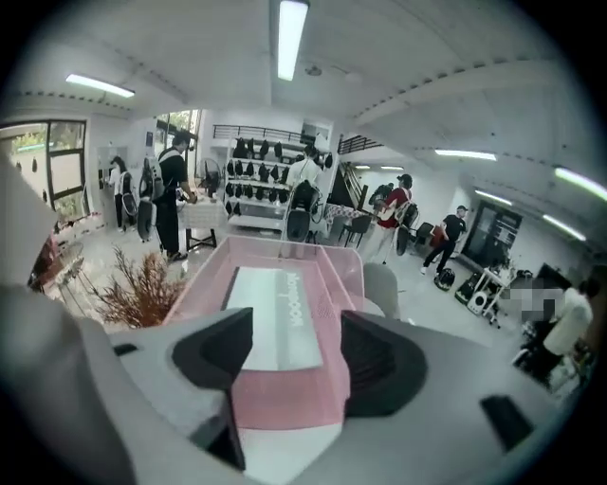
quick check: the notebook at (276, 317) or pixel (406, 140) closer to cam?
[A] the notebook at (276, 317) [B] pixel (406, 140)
A
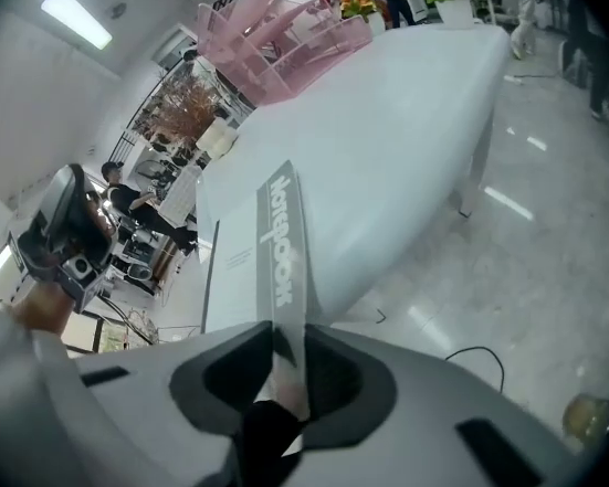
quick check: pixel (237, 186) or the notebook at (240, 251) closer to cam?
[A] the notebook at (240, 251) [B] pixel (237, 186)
A
